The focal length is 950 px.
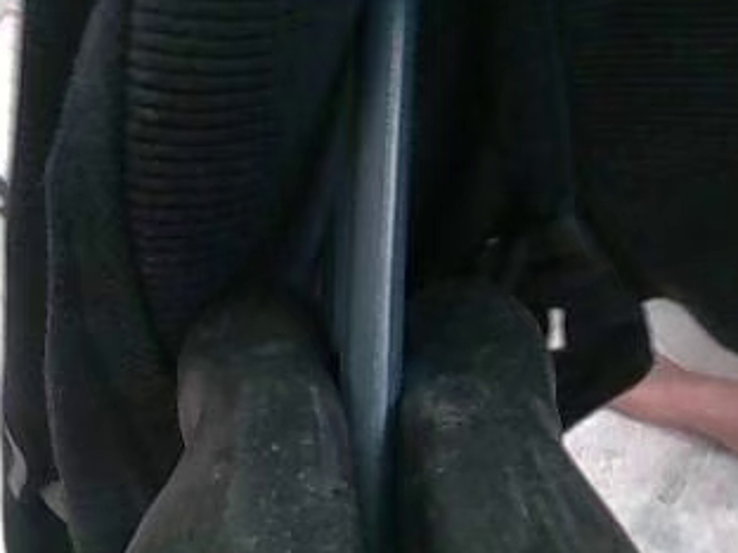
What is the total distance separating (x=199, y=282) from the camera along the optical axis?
91 mm

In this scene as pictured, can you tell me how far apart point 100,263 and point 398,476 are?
0.039 metres

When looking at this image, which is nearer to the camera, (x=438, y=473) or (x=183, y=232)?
(x=438, y=473)

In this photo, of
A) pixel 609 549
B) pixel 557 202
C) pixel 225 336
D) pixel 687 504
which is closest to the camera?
pixel 609 549

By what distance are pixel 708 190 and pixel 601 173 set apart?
0.036 feet

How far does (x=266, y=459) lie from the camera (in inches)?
2.47

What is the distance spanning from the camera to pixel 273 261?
0.092 m

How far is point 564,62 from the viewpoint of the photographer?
100 mm

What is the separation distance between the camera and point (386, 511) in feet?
0.228

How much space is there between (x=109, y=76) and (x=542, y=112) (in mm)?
46

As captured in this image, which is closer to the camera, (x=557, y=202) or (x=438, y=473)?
(x=438, y=473)

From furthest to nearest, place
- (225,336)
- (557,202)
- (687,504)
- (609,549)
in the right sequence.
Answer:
(687,504)
(557,202)
(225,336)
(609,549)

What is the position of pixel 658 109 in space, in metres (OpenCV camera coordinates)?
(0.029, -0.017, 0.100)

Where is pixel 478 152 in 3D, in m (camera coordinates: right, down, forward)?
(0.012, -0.014, 0.108)

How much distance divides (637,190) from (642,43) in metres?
0.018

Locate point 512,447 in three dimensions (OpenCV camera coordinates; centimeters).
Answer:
(1.0, 1.2, 6.6)

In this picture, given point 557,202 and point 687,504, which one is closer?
point 557,202

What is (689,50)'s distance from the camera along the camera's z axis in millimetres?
95

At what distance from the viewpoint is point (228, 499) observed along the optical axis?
60 millimetres

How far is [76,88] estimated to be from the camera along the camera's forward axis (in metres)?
0.085

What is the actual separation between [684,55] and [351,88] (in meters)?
0.033

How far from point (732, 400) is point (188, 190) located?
3.026 feet

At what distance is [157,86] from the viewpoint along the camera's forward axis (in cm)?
7.9
